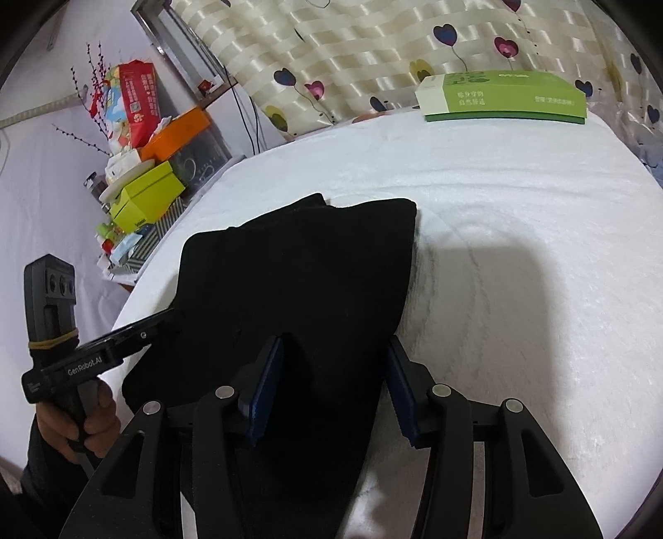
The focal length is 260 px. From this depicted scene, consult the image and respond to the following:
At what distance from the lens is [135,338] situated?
14.6cm

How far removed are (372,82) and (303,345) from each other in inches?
18.81

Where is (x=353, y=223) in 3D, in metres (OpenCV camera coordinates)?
(0.015, -0.035, 0.159)

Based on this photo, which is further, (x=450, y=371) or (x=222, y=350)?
(x=222, y=350)

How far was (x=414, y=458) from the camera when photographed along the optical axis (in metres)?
0.08

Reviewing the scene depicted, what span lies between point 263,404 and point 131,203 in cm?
63.2

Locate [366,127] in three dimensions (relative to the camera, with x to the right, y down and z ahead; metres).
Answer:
(0.057, -0.228, 0.337)

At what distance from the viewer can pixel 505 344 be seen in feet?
0.31

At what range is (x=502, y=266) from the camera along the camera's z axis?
119 millimetres

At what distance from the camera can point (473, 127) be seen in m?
0.22

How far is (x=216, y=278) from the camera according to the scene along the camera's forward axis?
0.19 metres

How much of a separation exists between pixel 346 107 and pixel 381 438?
0.53m

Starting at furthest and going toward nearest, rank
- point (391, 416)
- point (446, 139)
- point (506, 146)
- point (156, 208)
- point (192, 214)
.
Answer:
1. point (156, 208)
2. point (192, 214)
3. point (446, 139)
4. point (506, 146)
5. point (391, 416)

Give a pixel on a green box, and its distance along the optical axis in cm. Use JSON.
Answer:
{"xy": [503, 97], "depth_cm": 19.2}

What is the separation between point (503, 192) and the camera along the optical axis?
15.0 centimetres

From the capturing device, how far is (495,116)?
217 millimetres

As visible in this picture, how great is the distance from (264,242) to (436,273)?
0.394 ft

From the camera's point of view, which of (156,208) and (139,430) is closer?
(139,430)
